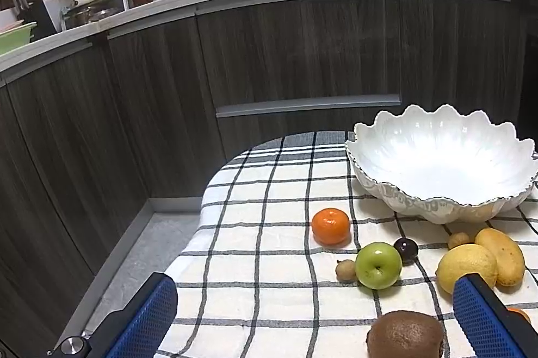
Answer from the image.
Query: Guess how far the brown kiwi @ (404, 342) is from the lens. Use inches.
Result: About 8.9 in from the camera.
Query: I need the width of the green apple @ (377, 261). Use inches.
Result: roughly 1.9 in
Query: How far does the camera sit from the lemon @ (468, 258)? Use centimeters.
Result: Its depth is about 28.7 cm.
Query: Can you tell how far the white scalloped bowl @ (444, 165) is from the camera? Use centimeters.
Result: About 52.0 cm.
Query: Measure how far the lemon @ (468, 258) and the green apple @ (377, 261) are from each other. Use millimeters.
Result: Approximately 89 mm.
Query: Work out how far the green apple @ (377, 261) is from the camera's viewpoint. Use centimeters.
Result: It's 31.8 cm away.
